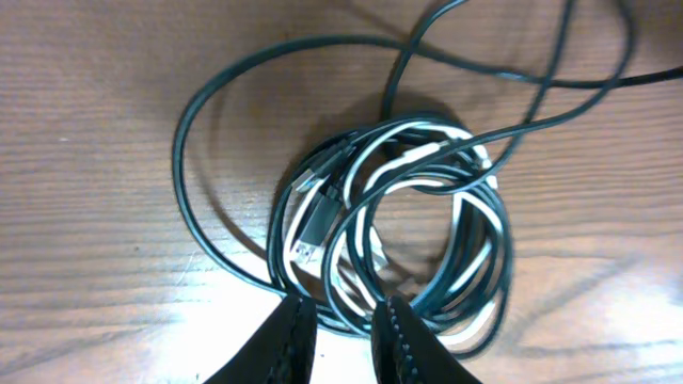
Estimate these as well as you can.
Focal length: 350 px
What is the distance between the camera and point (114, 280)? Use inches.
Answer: 6.8
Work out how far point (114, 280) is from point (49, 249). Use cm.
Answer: 3.2
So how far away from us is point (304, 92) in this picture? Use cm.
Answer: 18.1
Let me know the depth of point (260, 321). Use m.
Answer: 0.189
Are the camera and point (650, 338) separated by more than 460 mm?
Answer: Nope.
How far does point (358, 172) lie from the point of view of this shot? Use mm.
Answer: 190
